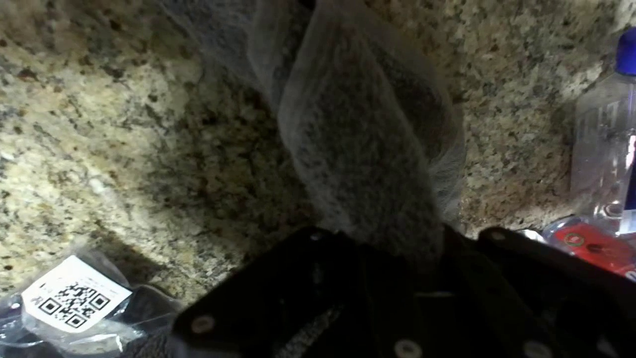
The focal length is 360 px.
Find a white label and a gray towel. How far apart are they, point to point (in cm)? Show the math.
White label: pixel (73, 296), depth ≈ 25.2 cm
Gray towel: pixel (348, 81), depth ≈ 11.3 cm
Difference across the image ≈ 21.1 cm
Depth difference = 25.2 - 11.3 = 13.9 cm
Distance = √(difference across the image² + depth difference²) = √(21.1² + 13.9²) = 25.3 cm
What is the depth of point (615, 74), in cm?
28.8
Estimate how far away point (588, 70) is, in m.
0.284
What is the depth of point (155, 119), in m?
0.230
